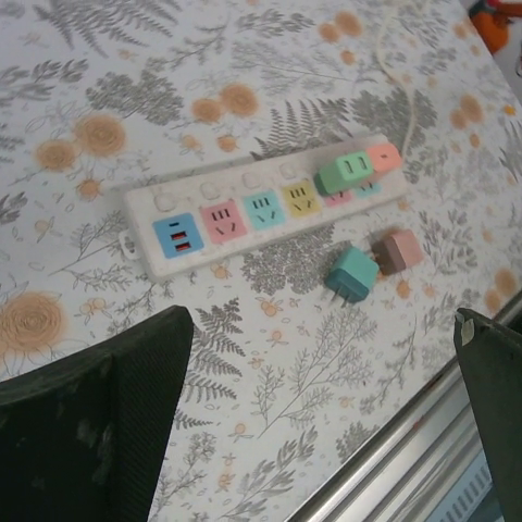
Question: If a text caption were centered exactly between the teal plug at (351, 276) and the power strip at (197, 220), on which side of the caption would the power strip be: right or left?
Answer: Left

Question: Is the teal plug lost if only the left half of the frame is kept?
Answer: Yes

